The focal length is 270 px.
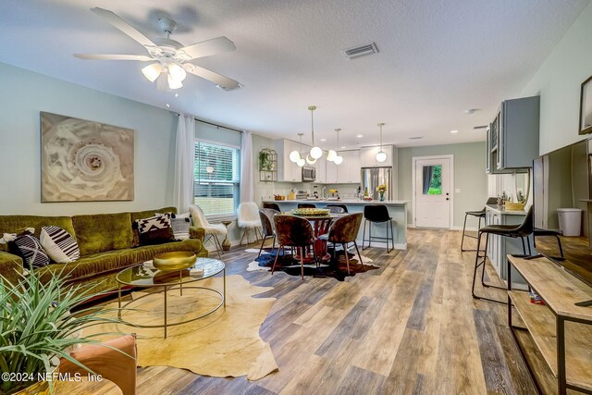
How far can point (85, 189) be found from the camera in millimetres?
3529

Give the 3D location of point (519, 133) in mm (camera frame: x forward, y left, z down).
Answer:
(2986, -2459, -703)

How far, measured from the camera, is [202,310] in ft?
8.70

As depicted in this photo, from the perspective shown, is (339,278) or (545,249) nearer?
(545,249)

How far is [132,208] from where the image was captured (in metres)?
4.04

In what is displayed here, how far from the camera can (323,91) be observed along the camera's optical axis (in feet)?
11.8

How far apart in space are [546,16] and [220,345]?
11.5ft

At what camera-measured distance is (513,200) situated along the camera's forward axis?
13.4 ft

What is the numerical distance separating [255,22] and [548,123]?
2.88 metres

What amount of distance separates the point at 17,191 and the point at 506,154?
546 centimetres

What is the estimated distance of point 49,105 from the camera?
321 centimetres

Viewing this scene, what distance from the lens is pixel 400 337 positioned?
215 cm

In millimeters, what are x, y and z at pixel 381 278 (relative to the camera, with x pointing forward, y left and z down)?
(3533, -1115, 1060)

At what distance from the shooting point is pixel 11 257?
88.4 inches

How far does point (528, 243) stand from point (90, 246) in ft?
16.3

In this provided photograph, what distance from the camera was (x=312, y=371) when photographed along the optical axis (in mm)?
1765

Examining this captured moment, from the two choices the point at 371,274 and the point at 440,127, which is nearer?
the point at 371,274

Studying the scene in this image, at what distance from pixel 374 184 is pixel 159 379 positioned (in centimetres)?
715

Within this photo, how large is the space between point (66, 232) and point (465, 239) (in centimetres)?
721

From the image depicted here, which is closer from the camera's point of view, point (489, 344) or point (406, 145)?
point (489, 344)

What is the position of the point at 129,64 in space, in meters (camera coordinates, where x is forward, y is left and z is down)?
(2.86, 1.76, -1.41)

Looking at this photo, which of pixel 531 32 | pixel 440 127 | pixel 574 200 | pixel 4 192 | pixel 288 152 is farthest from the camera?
pixel 288 152

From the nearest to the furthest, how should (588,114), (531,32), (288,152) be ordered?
(588,114), (531,32), (288,152)
